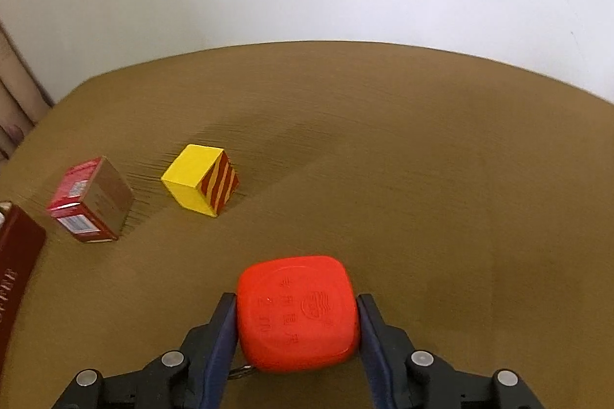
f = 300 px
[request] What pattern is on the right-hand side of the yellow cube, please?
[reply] Red and yellow diagonal stripes
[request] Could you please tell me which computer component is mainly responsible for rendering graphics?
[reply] The graphics processing unit (GPU)
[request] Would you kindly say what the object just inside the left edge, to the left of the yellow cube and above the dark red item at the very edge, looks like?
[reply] It looks like a small red and brown box with a white barcode label.
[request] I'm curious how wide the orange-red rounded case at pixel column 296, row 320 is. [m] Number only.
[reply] 0.041
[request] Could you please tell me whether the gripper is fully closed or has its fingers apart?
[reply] The gripper's fingers are apart, with a rounded object between them.
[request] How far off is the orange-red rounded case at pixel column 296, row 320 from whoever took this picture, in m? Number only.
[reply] 0.094
